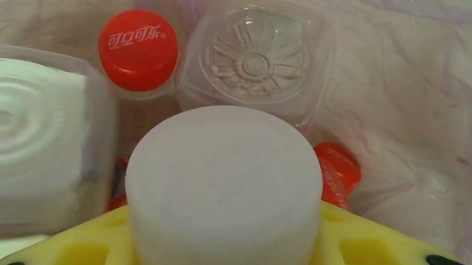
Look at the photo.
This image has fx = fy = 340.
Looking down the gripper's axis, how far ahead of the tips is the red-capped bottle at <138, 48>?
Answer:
51 millimeters
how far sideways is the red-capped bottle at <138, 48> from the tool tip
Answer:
left by 31 millimeters
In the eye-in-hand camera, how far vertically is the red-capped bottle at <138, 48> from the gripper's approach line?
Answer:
up by 33 millimeters
